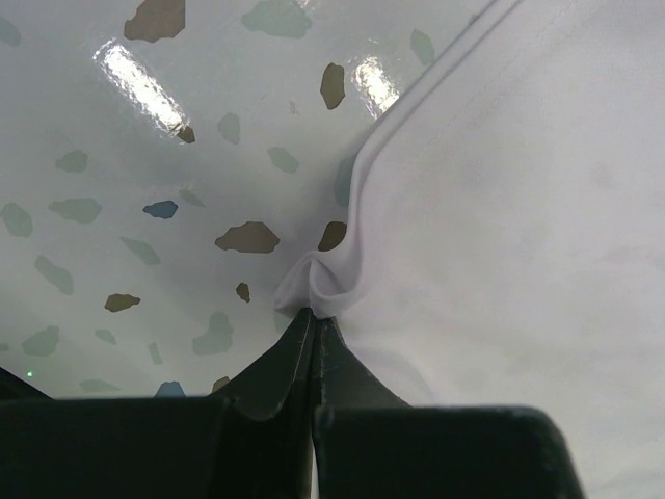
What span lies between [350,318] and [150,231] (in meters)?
0.083

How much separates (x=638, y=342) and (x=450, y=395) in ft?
0.325

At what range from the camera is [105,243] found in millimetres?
142

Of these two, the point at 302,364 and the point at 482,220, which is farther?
the point at 482,220

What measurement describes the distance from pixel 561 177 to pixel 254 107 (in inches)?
4.70

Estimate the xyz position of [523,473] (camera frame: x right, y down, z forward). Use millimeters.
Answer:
(14, 17, 30)

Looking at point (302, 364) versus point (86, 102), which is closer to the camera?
point (302, 364)

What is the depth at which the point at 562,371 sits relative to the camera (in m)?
0.199

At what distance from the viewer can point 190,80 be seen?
0.126 metres

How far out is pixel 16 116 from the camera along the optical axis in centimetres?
12.3

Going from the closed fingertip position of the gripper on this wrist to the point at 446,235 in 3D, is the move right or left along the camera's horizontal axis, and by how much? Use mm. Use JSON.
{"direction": "right", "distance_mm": 50}

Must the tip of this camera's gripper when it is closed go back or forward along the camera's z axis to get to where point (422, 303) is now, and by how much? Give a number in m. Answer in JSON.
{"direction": "forward", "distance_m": 0.020}

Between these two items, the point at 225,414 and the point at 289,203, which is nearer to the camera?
the point at 225,414

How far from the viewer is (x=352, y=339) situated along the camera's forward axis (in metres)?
0.171

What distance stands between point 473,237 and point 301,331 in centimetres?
8.3

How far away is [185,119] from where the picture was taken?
0.428ft

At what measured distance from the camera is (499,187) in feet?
0.511

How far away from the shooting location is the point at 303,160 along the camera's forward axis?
141 millimetres

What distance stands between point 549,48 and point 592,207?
0.067 meters

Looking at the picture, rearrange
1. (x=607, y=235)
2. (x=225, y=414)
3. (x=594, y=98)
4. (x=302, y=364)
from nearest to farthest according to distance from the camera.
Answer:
(x=225, y=414) → (x=302, y=364) → (x=594, y=98) → (x=607, y=235)

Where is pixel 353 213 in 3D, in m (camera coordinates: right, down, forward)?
(0.005, -0.014, 0.148)

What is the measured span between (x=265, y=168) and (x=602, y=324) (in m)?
0.171

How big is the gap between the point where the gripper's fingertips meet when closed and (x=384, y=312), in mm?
33

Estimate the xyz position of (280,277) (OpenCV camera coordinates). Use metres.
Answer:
(-0.023, 0.009, 0.157)

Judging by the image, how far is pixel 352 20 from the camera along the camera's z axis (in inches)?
4.99

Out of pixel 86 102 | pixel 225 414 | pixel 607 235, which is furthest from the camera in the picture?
pixel 607 235

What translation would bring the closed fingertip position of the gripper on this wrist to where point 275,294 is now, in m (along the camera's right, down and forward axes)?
(-0.017, -0.008, 0.011)
